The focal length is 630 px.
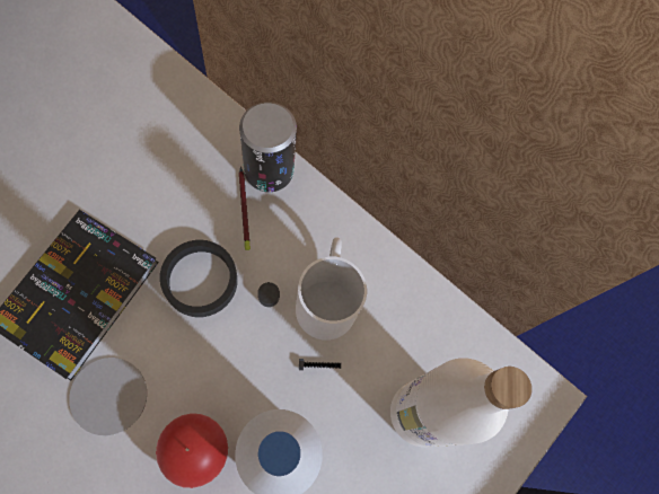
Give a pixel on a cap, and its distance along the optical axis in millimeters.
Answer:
(269, 294), 764 millimeters

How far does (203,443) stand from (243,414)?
8.5cm

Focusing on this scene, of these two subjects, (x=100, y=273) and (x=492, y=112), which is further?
(x=492, y=112)

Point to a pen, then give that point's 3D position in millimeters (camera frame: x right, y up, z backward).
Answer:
(244, 210), at (-110, 47, -809)

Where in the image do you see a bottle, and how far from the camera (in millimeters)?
(458, 403), 536 millimeters

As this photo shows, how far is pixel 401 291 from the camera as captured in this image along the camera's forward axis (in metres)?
0.799

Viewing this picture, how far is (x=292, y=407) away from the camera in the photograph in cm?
74.4

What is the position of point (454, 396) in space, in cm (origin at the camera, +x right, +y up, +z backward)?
(10.5, -12.7, -54.1)

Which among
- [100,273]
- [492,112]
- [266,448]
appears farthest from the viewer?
[492,112]

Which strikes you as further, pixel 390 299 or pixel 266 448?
pixel 390 299

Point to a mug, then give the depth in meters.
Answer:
[330, 296], 0.786 meters

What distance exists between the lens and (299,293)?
684 millimetres

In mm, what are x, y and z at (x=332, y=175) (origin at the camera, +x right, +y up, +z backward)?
(7, 182, -1609)

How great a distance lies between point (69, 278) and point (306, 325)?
293 mm

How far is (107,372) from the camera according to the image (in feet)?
2.411

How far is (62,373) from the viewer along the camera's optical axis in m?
0.716

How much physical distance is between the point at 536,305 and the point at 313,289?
73.4 cm

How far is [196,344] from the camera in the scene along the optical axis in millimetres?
758

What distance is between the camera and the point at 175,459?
650 millimetres

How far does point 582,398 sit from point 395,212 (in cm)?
79.3

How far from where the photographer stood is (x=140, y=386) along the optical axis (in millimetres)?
733
